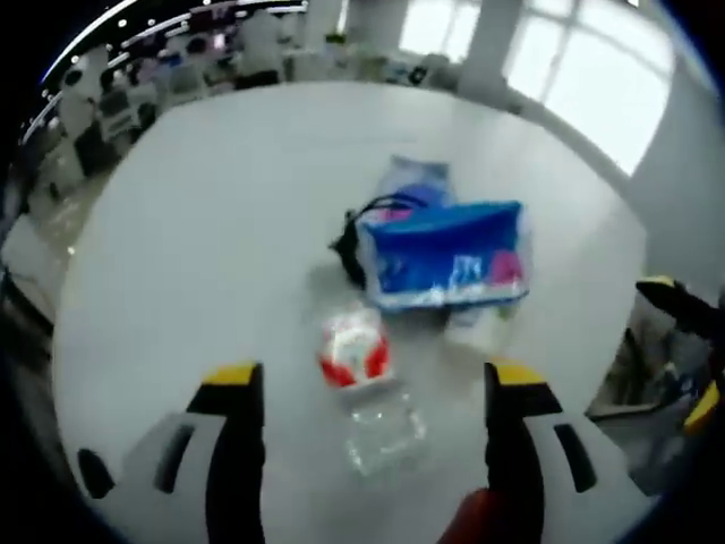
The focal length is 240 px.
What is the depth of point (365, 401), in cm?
16.7
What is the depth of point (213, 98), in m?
0.575
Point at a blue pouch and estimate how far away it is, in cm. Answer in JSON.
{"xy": [454, 255], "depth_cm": 18.4}
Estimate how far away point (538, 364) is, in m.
0.203
